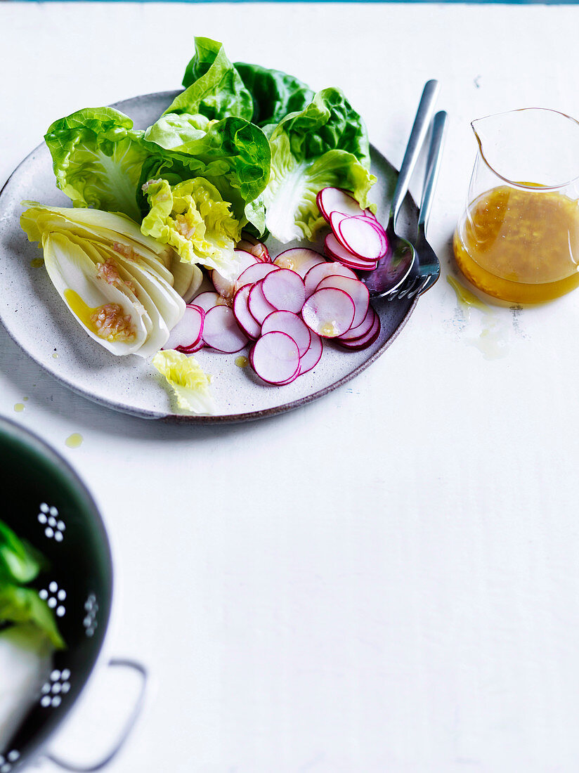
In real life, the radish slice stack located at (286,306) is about 16 cm long.
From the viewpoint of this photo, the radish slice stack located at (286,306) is 72 cm away.
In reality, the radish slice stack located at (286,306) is 9 cm wide.
